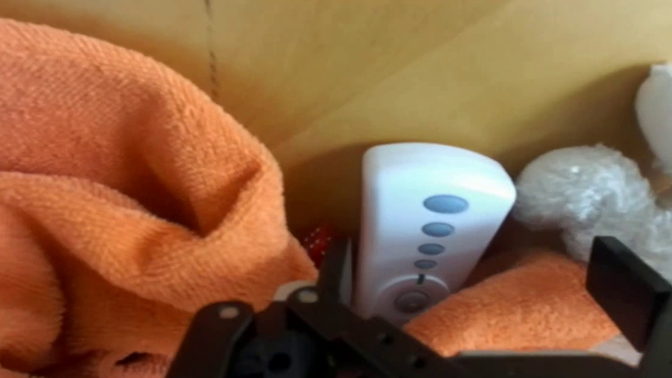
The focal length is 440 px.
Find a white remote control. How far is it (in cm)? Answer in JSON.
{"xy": [440, 192], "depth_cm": 16.1}
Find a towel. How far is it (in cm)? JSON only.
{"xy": [143, 234], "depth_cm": 13.6}
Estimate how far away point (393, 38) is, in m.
0.152
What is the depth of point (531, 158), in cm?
19.2
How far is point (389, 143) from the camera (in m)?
0.179
